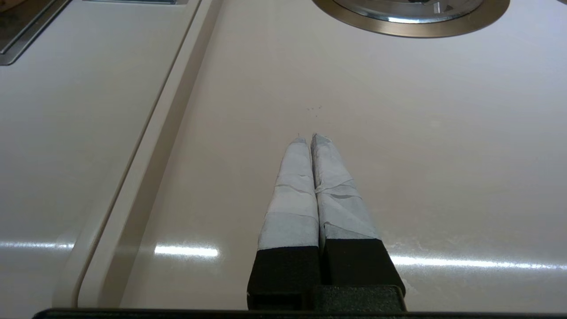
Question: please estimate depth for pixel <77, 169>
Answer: 27.8 centimeters

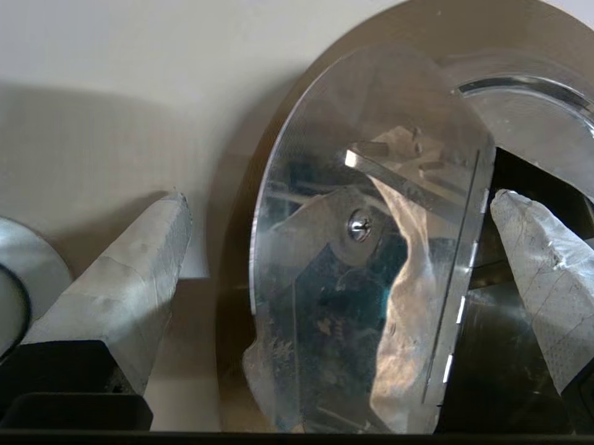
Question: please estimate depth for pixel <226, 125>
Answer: 15.0 centimeters

